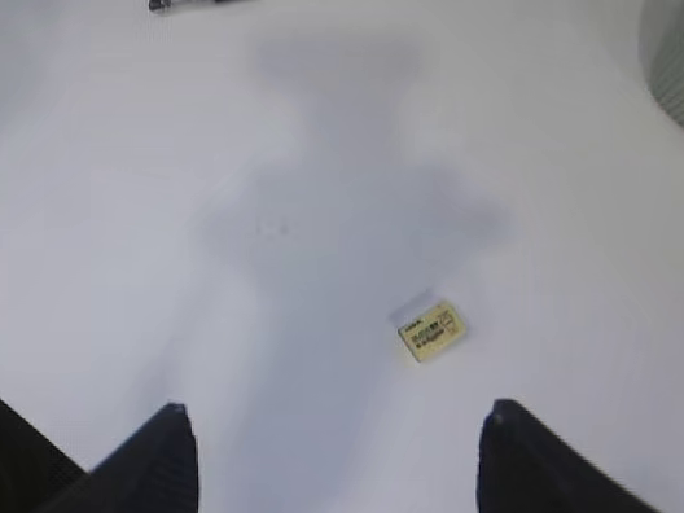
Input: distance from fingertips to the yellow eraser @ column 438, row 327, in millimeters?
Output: I estimate 238 mm.
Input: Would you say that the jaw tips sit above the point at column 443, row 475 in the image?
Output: Yes.
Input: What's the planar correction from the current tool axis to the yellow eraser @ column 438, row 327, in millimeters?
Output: Move 61 mm right and 93 mm down.
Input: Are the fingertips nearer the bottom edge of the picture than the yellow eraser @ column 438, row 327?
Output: Yes.
